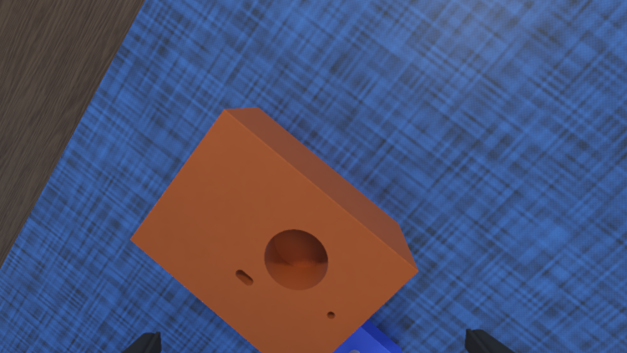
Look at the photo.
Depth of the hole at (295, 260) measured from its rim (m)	0.025 m
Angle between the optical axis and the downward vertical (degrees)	14°
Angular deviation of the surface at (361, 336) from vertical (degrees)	90°
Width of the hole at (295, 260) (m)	0.034 m
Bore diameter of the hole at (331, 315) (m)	0.004 m
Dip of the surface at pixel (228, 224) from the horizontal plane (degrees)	0°
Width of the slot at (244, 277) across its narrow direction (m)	0.005 m
